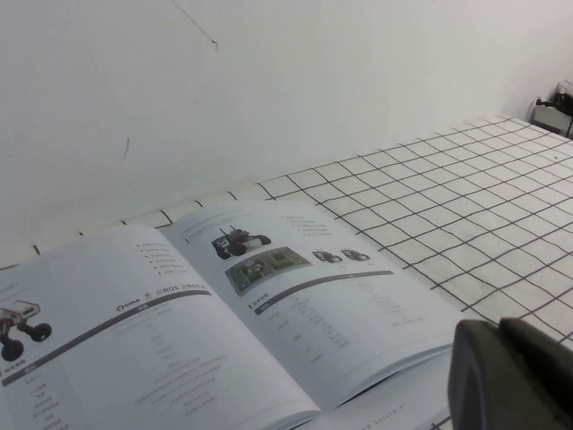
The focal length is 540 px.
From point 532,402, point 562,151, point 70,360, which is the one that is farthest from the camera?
point 562,151

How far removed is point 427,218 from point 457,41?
34.4 cm

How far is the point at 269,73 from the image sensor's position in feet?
2.195

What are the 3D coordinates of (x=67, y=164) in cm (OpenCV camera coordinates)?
(-21.6, -5.8, 54.5)

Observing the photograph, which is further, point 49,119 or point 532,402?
point 49,119

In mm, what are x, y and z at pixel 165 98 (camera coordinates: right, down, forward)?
(-128, -133, 588)

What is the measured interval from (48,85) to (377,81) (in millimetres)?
481

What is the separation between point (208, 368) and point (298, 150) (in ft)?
1.453

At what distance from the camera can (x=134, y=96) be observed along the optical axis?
1.844ft

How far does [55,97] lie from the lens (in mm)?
511

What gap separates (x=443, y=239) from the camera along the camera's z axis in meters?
0.673

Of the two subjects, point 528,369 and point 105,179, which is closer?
point 528,369

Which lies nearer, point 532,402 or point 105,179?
point 532,402

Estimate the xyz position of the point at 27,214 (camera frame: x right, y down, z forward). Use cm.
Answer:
(-25.4, -0.7, 54.1)

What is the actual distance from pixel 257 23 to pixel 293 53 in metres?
0.073

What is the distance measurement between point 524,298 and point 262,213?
0.999 ft

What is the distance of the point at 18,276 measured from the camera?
48.7 centimetres

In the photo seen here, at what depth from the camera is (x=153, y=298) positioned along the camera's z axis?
17.79 inches

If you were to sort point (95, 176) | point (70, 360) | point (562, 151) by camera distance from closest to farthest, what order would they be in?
1. point (70, 360)
2. point (95, 176)
3. point (562, 151)

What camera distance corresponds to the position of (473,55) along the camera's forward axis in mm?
928

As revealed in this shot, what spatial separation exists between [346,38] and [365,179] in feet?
0.660

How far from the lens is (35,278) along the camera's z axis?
18.94 inches

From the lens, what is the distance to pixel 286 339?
0.466 m
